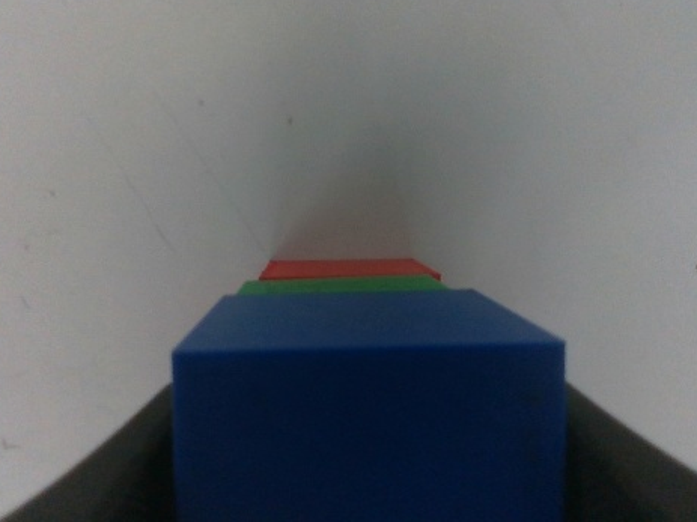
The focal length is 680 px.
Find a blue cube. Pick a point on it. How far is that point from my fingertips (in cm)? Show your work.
Where the fingertips would meet: pixel (367, 418), depth ≈ 11.9 cm
Blue cube: pixel (371, 402), depth ≈ 9.4 cm
Forward = object depth - fingertip depth = 9.4 - 11.9 = -2.5 cm
Right of the fingertips ≈ 0.0 cm
Down from the fingertips ≈ -0.8 cm
Distance = sqrt(forward^2 + right^2 + down^2) = sqrt((-2.5)^2 + 0.0^2 + (-0.8)^2) = 2.6 cm
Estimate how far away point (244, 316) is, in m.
0.12
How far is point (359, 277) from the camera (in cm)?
21.9
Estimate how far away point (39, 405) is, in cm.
23.7
